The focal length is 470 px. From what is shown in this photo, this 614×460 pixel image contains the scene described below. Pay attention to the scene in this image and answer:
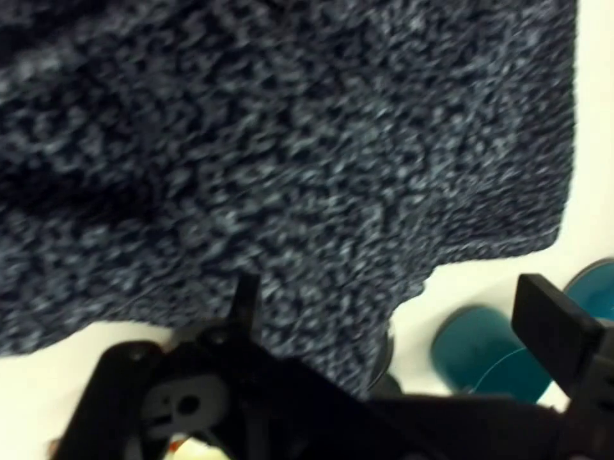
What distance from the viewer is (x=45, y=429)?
433 mm

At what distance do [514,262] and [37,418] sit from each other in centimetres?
52.4

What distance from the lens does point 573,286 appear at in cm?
61.1

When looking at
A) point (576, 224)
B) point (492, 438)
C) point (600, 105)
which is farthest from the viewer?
point (576, 224)

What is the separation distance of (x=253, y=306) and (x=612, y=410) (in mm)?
85

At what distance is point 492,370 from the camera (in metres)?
0.504

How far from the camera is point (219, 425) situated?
0.114 metres

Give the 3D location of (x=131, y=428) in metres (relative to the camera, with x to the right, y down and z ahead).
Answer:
(-0.032, 0.036, 0.085)

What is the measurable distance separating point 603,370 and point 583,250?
567 mm

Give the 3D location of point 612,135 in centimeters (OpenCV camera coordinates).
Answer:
(32.7, -10.1, 51.3)

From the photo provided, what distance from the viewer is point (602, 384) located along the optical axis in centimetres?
9.2

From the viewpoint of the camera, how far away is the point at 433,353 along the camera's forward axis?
57.1 centimetres

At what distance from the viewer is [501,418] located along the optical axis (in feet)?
0.298

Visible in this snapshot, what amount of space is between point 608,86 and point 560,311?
1.473 feet

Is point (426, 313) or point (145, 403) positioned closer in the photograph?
point (145, 403)

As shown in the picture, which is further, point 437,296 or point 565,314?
point 437,296

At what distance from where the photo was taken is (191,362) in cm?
11.1

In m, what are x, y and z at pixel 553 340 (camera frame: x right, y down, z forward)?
(0.070, 0.031, 0.135)

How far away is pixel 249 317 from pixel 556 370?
8.7cm

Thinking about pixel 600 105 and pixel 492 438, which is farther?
pixel 600 105

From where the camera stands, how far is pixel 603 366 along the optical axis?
3.84 inches

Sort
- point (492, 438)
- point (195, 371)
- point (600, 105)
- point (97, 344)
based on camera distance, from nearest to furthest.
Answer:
1. point (492, 438)
2. point (195, 371)
3. point (97, 344)
4. point (600, 105)
